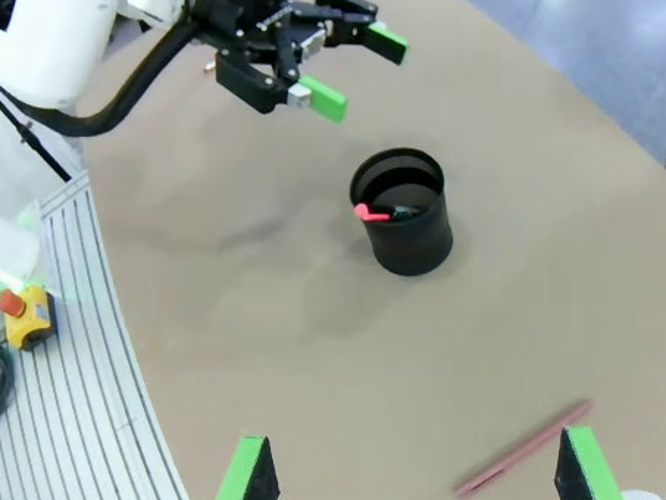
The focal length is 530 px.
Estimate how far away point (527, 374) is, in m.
0.47
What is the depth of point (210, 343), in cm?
52.7
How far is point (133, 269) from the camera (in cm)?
58.2
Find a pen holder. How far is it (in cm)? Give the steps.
Location: (399, 178)
Edge pixels: (391, 149), (409, 275)
Size in the image = √((409 − 391)² + (275 − 149)²) = 127 px
True size ≈ 12.3 cm
Depth = focal length × true size / size in the image = 530 × 12.3 / 127 = 51.3 cm
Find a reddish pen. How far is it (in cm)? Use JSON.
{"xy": [581, 409], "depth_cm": 44.2}
